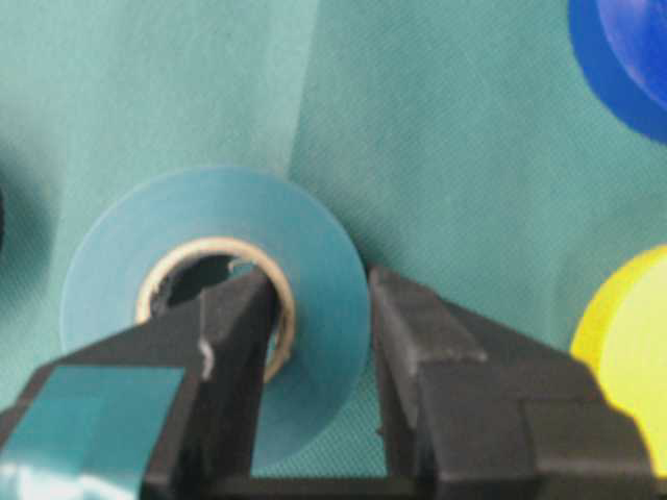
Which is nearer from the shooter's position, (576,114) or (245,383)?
(245,383)

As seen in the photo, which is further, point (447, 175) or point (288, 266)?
point (447, 175)

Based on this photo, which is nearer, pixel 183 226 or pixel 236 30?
pixel 183 226

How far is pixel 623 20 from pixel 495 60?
3.2 cm

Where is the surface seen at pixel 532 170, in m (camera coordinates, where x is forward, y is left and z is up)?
(0.180, -0.054, 0.024)

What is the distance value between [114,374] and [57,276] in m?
0.101

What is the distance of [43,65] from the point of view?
0.178m

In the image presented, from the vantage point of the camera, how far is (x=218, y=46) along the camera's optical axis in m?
0.180

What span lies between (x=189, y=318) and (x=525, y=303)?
100 millimetres

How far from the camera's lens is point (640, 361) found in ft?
0.515

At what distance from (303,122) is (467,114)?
44 millimetres

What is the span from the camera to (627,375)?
6.18 inches

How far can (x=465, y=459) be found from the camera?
7.5 cm

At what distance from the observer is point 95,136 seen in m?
0.177

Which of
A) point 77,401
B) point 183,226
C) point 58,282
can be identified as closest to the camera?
point 77,401

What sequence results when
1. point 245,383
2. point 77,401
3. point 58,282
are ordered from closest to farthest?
point 77,401
point 245,383
point 58,282

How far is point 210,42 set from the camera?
18.0 cm

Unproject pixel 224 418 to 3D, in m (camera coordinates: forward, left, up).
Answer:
(0.107, 0.017, -0.025)

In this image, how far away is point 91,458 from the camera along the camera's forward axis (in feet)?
0.244

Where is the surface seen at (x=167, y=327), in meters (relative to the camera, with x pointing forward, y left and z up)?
(0.104, 0.025, -0.010)

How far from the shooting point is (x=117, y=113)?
17.8 cm

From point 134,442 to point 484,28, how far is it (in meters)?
0.149

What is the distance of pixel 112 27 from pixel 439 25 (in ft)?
0.286
